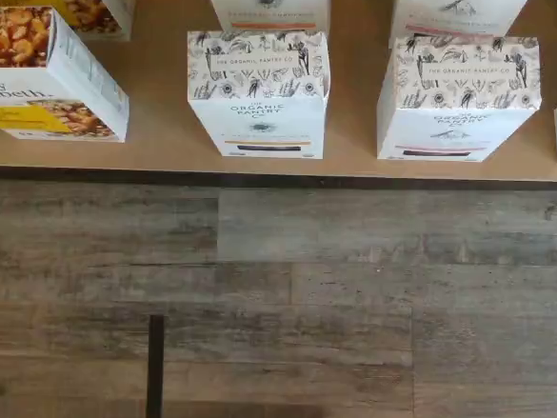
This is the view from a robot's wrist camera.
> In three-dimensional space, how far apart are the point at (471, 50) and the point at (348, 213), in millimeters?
287 millimetres
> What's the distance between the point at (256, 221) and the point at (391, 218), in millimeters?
173 millimetres
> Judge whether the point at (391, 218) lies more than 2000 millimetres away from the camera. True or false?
false
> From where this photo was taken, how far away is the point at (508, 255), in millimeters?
704 millimetres
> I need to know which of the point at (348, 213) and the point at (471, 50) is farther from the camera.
the point at (348, 213)
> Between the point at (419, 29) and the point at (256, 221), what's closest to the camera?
the point at (419, 29)
